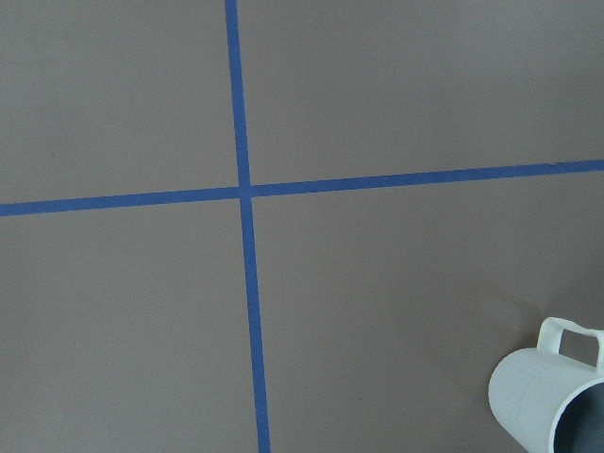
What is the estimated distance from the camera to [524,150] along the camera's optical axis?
0.381 m

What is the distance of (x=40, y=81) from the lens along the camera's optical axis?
37.1 cm

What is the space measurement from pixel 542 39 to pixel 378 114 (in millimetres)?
160

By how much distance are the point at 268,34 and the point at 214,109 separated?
8.0cm

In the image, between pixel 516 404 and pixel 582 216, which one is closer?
pixel 516 404

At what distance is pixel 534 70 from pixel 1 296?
49.6 cm

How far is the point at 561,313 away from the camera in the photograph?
0.378 m

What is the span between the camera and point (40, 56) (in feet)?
1.220

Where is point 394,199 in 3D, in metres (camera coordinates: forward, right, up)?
(0.377, 0.079, 0.025)

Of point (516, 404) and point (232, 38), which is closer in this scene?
point (516, 404)

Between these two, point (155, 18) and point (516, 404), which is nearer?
point (516, 404)

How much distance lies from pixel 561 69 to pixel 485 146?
0.319 feet

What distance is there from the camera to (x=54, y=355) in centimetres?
36.5

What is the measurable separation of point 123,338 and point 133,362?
2.2 centimetres

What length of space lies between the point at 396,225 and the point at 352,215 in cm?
3.9

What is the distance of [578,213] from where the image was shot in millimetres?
381

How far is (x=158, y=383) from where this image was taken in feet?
1.204

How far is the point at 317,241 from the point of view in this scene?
1.227 feet

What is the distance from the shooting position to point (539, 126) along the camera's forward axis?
0.382 meters

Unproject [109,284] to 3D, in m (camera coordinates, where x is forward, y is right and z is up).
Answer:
(0.368, -0.162, -0.046)

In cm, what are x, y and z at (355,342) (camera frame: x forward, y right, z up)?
(37.2, 4.5, -9.6)
